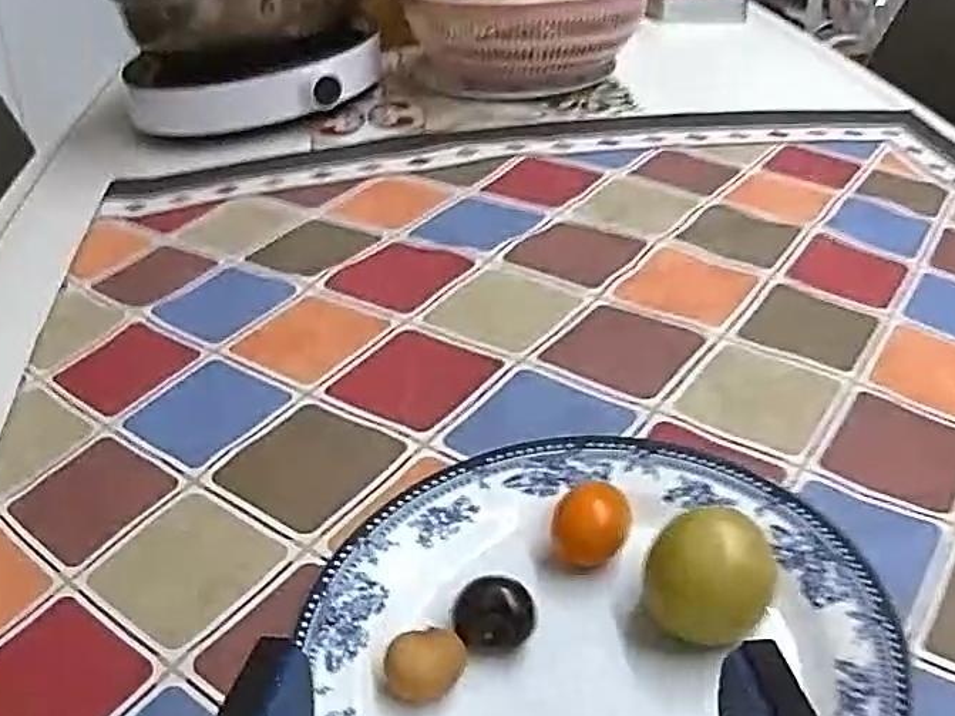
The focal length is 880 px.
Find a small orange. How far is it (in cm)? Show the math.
Position in the image: (591, 525)
Opposite edges: (566, 572), (610, 484)
Size in the image = sqrt((610 - 566)^2 + (572 - 484)^2) = 98 px
Real size: about 3.7 cm
Depth = focal length * real size / size in the image = 880 * 3.7 / 98 = 33.2 cm
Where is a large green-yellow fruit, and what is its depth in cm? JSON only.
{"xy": [708, 575], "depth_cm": 28.6}
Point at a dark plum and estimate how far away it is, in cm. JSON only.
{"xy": [494, 611], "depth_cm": 29.5}
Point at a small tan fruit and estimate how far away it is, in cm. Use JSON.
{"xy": [423, 661], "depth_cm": 28.4}
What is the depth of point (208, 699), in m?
0.295
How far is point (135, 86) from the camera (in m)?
0.686
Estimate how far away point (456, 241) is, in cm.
54.5
